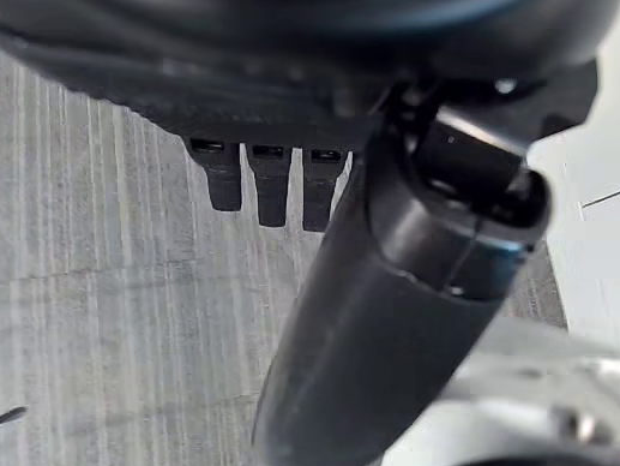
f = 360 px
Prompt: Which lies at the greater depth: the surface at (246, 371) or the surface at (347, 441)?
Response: the surface at (246, 371)

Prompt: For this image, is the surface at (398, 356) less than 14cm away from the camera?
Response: yes

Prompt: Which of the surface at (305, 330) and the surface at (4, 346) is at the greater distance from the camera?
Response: the surface at (4, 346)

